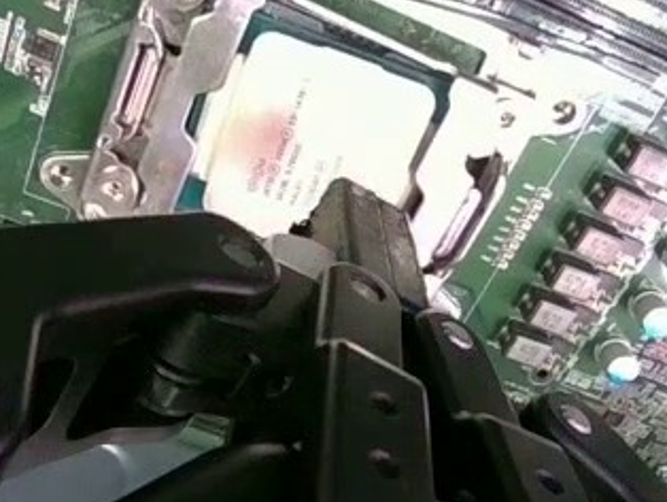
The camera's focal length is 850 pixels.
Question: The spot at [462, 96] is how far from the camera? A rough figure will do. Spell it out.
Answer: Seventeen centimetres.

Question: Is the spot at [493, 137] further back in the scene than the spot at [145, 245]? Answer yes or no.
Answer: Yes.

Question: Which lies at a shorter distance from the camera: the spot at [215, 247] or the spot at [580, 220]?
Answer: The spot at [215, 247].

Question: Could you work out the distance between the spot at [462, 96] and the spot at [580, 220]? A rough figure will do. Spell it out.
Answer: Four centimetres.

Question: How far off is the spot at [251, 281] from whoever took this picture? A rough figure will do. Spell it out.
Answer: Eleven centimetres.

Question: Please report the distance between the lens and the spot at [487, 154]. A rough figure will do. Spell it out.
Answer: Eighteen centimetres.

